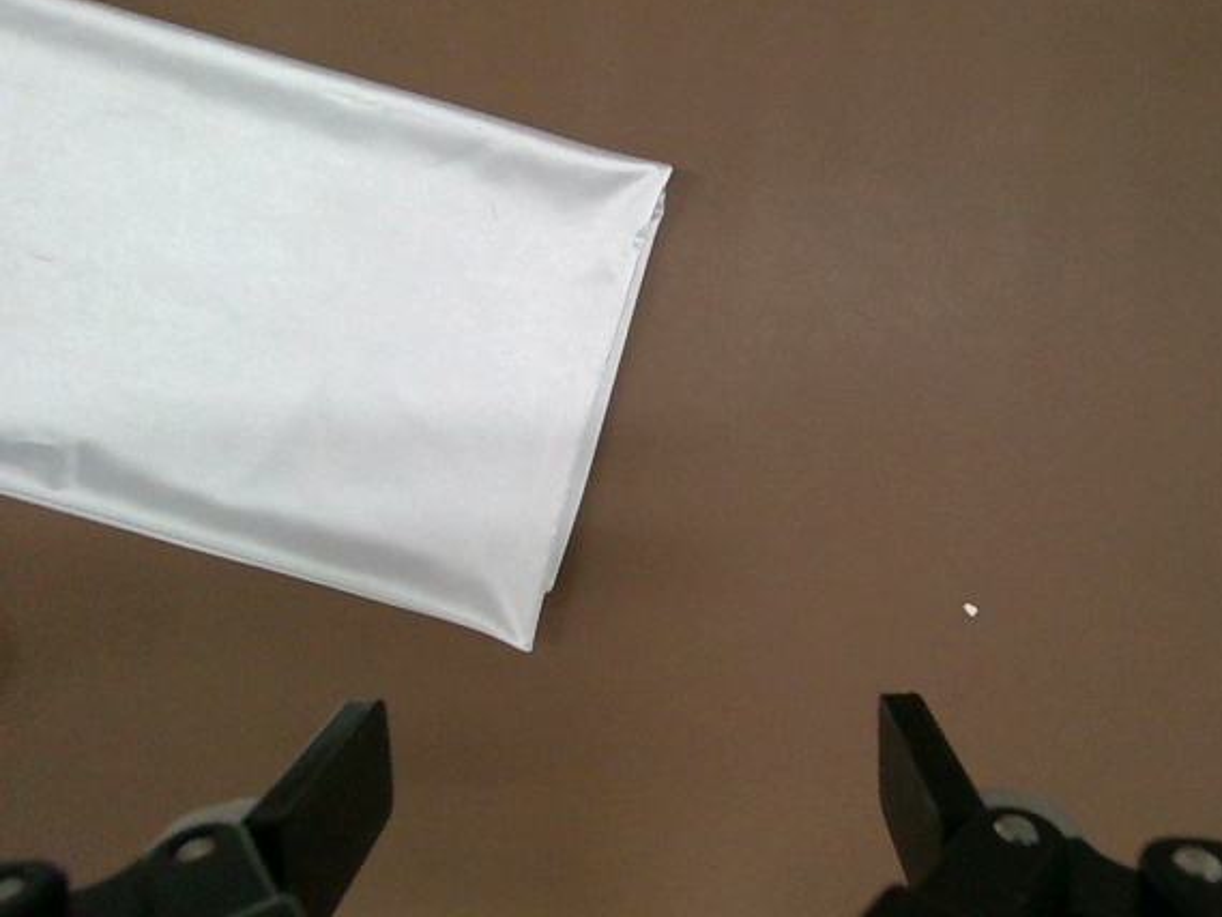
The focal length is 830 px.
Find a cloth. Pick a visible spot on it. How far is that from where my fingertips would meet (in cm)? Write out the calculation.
Where the fingertips would meet: at (637, 707), depth ≈ 16.4 cm
Cloth: at (316, 306), depth ≈ 57.9 cm
Ahead = object depth − fingertip depth = 57.9 − 16.4 = 41.5 cm
Right of the fingertips ≈ -25.2 cm
Down from the fingertips ≈ -12.9 cm
Total distance = √(ahead² + right² + down²) = √(41.5² + (-25.2)² + (-12.9)²) = 50.2 cm
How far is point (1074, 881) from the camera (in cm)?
9.8
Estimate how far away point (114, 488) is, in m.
0.579
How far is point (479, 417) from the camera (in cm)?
58.2
